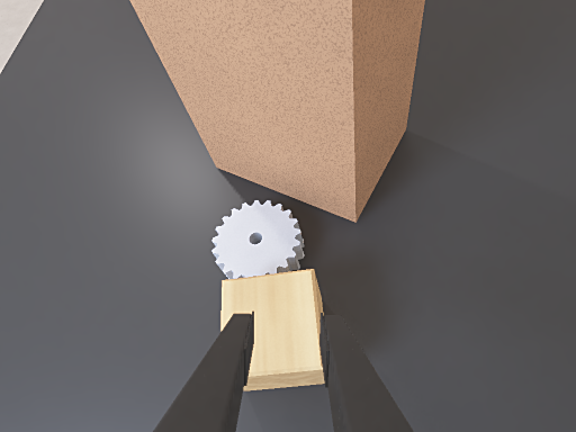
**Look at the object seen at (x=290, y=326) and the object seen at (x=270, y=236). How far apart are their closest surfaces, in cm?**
0.8 cm

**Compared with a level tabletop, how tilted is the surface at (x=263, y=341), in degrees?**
0 degrees

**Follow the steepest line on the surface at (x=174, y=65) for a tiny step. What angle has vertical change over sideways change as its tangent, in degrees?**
90 degrees

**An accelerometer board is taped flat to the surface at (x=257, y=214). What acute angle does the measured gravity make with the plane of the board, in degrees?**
90 degrees

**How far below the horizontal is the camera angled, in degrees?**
58 degrees

